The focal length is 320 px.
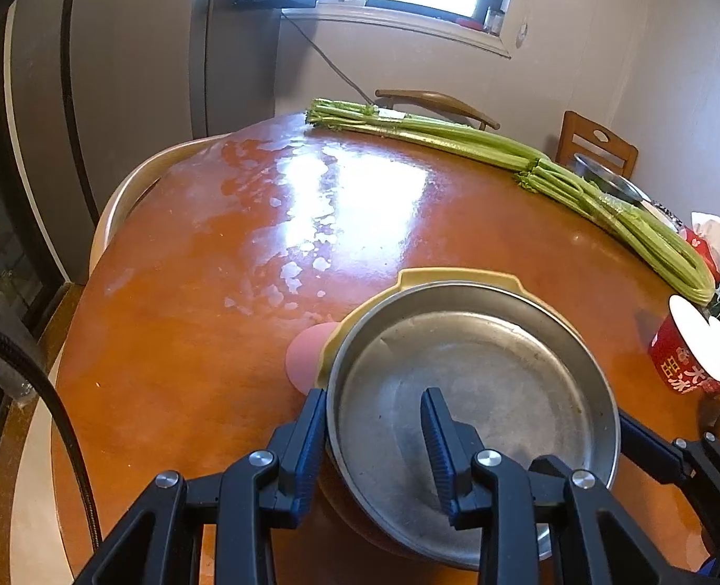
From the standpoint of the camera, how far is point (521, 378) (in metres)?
0.147

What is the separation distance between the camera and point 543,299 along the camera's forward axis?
252mm

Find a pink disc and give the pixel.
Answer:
(306, 355)

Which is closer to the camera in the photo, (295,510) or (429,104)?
(295,510)

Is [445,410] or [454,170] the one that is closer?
[445,410]

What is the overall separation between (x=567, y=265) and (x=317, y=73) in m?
1.237

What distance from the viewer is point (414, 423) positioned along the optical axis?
0.132 meters

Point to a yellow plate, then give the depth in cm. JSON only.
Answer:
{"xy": [450, 274], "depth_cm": 17.5}

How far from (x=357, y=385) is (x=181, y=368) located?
10.8cm

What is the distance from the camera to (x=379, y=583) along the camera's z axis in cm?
10.0

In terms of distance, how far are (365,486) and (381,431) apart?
0.026 metres

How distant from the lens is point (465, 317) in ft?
0.538

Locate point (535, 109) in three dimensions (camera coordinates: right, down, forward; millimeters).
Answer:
(746, -821, 1082)

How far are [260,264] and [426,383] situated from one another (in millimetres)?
153

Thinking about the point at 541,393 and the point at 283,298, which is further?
the point at 283,298

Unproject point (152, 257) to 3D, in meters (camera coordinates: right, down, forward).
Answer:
(-0.171, -0.031, 0.223)

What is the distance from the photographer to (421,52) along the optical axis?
39.24 inches

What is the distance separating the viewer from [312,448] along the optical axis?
0.289 ft

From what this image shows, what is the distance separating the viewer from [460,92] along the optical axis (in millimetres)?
1098
